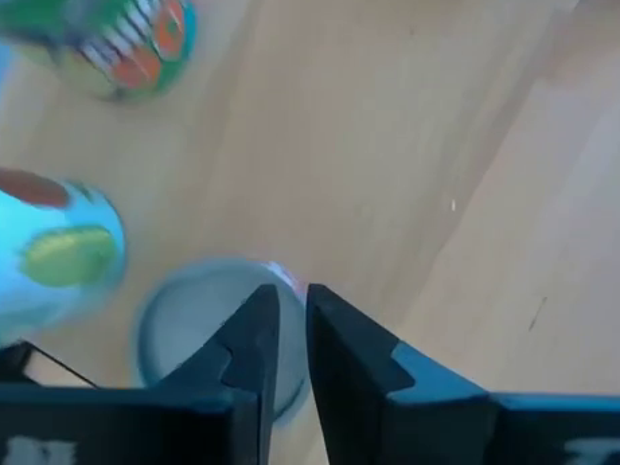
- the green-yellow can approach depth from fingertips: 0.049 m.
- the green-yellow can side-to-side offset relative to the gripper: 0.054 m left.
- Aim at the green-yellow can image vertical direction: Up.
